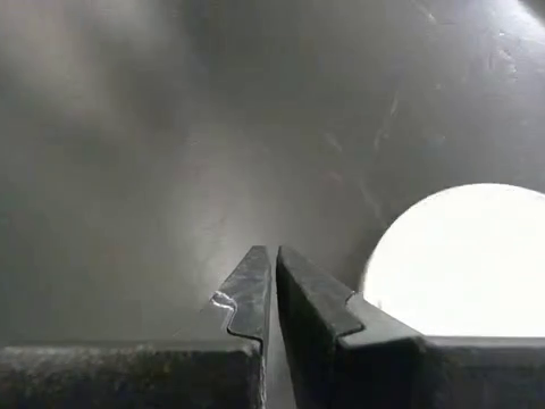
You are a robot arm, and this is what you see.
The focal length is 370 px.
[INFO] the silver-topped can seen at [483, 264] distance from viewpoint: 0.147 m.
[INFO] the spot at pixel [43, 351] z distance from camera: 0.033 m.
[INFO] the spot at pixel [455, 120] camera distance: 0.175 m.
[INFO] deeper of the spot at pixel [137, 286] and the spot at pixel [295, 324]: The spot at pixel [137, 286].
